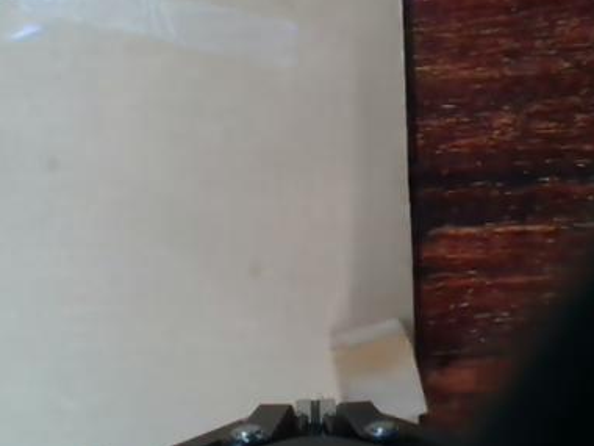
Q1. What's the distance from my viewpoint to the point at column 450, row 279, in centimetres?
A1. 29.8 centimetres

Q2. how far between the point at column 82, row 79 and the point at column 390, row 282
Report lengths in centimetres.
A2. 15.3 centimetres

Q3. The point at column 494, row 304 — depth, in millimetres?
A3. 297 millimetres

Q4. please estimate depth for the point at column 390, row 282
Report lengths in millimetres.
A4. 294 millimetres

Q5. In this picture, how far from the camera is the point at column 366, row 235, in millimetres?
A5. 293 millimetres

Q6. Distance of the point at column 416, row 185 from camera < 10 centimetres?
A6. nope

